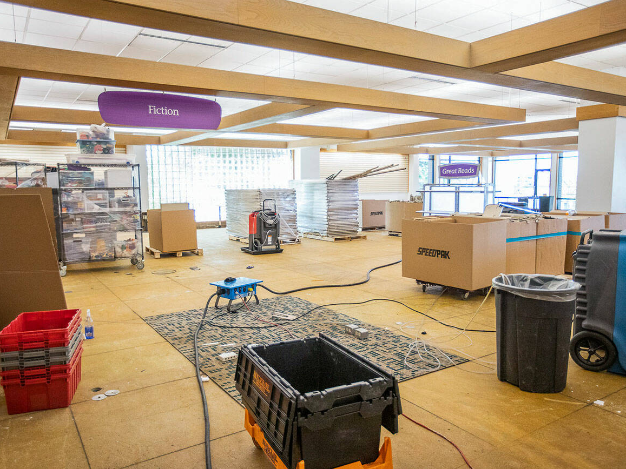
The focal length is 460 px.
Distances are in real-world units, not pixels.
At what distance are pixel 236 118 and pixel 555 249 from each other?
6267 millimetres

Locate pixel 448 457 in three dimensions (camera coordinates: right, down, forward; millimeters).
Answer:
(723, 1192, 2436)

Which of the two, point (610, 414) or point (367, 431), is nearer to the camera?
point (367, 431)

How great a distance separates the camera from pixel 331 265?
8410 millimetres

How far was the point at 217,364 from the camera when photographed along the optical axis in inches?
147

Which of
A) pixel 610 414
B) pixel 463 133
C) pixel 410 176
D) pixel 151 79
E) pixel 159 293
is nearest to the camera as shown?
pixel 610 414

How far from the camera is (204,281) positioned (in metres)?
7.06

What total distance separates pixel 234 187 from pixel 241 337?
13.2 meters

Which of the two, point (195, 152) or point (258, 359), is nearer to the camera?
point (258, 359)

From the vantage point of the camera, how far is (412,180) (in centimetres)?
2048

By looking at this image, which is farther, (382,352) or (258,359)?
(382,352)

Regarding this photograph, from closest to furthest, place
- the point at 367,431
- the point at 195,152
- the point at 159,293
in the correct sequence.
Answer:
the point at 367,431, the point at 159,293, the point at 195,152

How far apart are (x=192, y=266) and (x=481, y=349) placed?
5.74 m

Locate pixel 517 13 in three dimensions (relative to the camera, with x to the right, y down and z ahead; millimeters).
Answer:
(2202, -2379, 4894)

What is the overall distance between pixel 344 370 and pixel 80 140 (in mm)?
7121

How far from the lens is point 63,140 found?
37.7 feet

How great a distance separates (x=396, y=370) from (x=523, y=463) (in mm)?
1305

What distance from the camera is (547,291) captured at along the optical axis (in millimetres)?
3004

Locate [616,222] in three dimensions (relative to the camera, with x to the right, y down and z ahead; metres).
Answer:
(5.14, -0.20, 7.67)

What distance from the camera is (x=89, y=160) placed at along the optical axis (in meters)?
7.65

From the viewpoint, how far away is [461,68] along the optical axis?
192 inches

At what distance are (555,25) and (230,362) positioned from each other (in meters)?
4.04

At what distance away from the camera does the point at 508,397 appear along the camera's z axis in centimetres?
310
